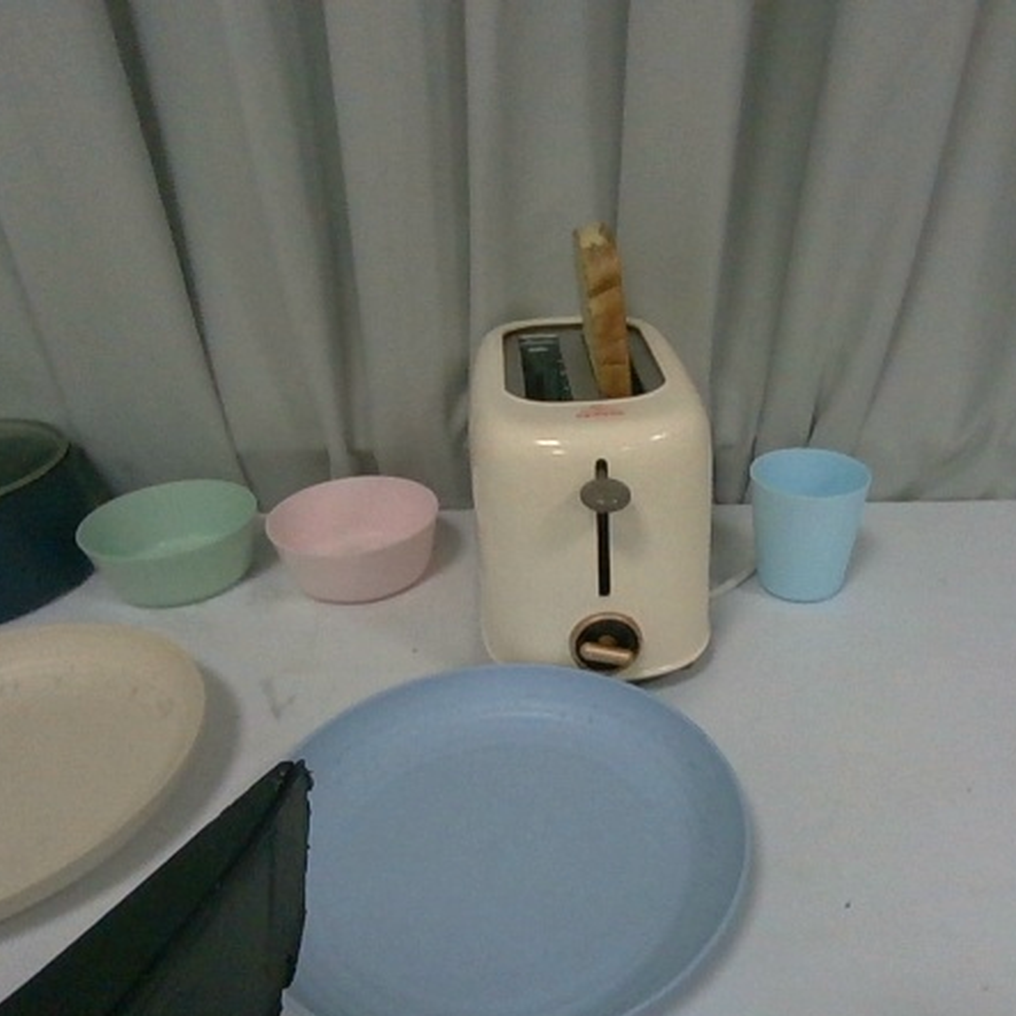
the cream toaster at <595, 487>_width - 12.6 centimeters.
